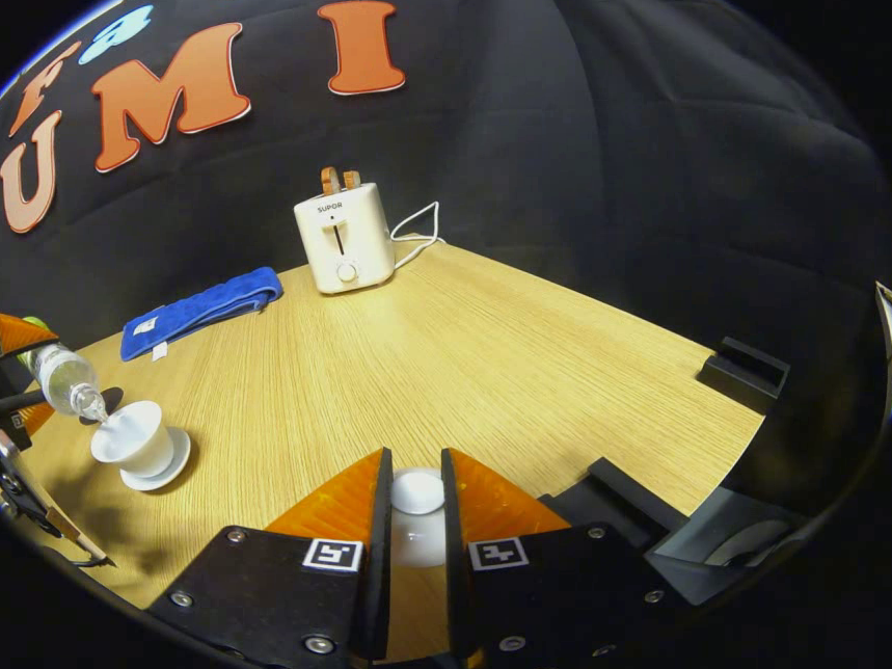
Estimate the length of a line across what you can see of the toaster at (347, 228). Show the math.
Physical size: about 13.9 cm
Endpoints: (302, 241), (386, 218)
Size in pixels = sqrt((386 - 302)^2 + (241 - 218)^2) = 87 px
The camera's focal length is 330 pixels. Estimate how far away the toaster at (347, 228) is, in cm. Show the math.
Distance from the camera = focal length * physical size / size in pixels = 330 * 13.9 / 87 = 52.7 cm
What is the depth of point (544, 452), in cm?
17.4
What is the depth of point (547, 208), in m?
0.758
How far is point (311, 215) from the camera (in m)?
0.475
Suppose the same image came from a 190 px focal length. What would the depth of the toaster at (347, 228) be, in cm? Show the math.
Distance from the camera = focal length * physical size / size in pixels = 190 * 13.9 / 87 = 30.4 cm
